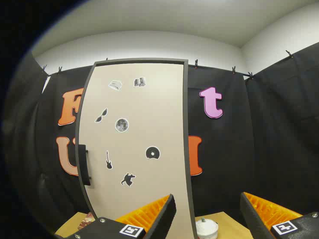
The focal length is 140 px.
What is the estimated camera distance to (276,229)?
1.37 inches

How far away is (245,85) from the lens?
110.7 centimetres

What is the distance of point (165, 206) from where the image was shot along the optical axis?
113mm

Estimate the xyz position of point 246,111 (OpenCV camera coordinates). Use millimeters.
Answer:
(739, -99, 1014)

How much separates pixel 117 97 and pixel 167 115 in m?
0.192

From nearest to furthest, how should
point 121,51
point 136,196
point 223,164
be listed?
point 136,196, point 223,164, point 121,51

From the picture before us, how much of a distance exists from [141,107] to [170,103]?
0.099 m

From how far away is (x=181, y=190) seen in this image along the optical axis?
0.391m

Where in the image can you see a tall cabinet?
(135, 147)

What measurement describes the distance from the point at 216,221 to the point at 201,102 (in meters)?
0.987

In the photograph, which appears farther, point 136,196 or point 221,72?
point 221,72

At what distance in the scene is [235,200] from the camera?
82.8 centimetres

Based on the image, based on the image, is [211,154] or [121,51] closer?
[211,154]

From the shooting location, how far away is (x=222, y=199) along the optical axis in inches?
32.74

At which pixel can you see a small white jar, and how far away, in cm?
[206,229], 41.6 cm

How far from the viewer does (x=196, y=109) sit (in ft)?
3.252

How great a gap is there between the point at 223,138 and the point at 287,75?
0.757 m

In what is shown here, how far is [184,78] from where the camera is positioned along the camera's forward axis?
0.486 meters

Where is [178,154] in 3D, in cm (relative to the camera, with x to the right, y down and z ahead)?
(5.5, 12.3, 41.9)
